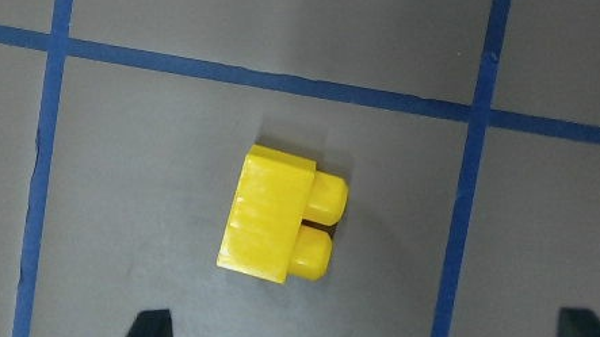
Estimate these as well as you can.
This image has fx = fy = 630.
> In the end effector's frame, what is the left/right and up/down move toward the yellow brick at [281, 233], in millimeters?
left 34mm, down 33mm
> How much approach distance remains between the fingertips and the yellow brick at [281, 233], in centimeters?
approx. 16.2cm
